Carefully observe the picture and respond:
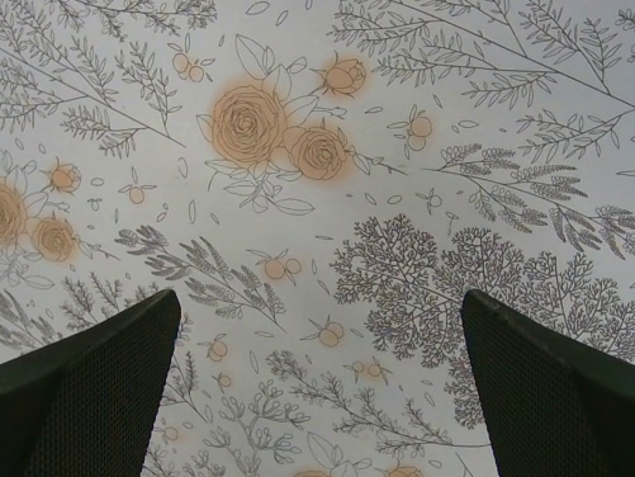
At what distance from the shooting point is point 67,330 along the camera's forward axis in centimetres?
31.1

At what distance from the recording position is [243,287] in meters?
0.278

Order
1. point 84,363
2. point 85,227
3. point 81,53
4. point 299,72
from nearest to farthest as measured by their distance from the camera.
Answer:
point 84,363 < point 299,72 < point 81,53 < point 85,227

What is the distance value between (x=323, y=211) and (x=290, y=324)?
2.61 inches

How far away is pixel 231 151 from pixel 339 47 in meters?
0.077

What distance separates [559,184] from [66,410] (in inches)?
8.71

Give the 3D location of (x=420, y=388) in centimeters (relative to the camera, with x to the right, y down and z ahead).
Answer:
(5.5, 8.1, 26.7)

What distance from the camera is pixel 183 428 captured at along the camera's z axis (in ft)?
1.005

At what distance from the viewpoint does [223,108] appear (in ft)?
0.855

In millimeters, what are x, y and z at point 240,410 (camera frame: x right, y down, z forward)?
(-46, 102, 295)

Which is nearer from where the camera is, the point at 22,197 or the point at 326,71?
the point at 326,71

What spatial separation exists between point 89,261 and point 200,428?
0.121m

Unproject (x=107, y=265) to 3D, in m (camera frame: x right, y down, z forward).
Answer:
(-0.125, 0.016, 0.295)

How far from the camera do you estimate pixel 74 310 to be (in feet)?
1.007

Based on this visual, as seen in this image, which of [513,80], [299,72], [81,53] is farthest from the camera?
[81,53]

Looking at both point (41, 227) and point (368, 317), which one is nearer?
point (368, 317)

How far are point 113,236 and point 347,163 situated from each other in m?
0.144

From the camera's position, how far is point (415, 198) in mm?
248

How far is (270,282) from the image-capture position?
0.899 feet

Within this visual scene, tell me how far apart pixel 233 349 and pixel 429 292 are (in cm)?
11.6

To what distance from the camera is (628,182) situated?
0.737ft

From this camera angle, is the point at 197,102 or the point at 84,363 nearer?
the point at 84,363

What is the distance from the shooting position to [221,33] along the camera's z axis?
253 millimetres
